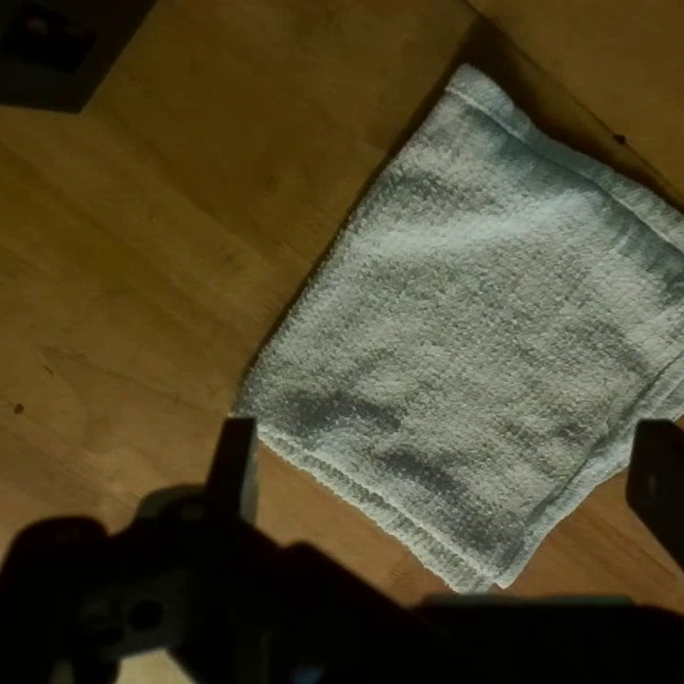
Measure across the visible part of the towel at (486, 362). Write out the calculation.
Real size ≈ 22.1 cm
Edge pixels: (370, 520), (624, 177)
Size in pixels = √((624 − 370)² + (520 − 177)²) = 427 px
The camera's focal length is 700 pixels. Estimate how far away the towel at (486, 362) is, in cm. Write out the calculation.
Depth = focal length × real size ÷ size in pixels = 700 × 22.1 ÷ 427 = 36.2 cm
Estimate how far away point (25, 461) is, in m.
0.394
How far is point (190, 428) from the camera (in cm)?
38.5
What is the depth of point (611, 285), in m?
0.339
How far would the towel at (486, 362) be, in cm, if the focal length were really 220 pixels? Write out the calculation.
Depth = focal length × real size ÷ size in pixels = 220 × 22.1 ÷ 427 = 11.4 cm
